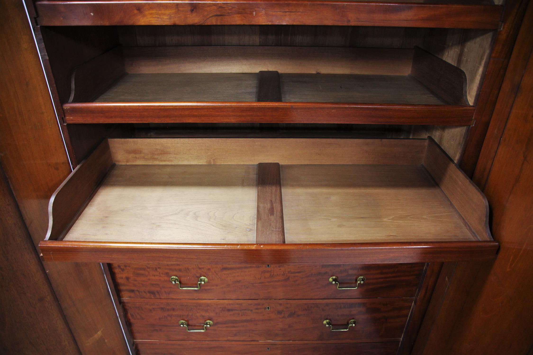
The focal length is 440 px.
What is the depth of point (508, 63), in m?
0.99
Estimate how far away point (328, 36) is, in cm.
133.7
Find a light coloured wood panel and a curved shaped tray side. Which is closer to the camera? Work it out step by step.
Light coloured wood panel: at (266, 151), depth ≈ 128.5 cm
Curved shaped tray side: at (459, 190), depth ≈ 112.1 cm
Compare the depths: 112.1 < 128.5
Closer: curved shaped tray side
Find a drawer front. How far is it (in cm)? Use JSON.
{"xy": [267, 280], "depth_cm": 115.4}
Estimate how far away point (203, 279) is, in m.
1.14
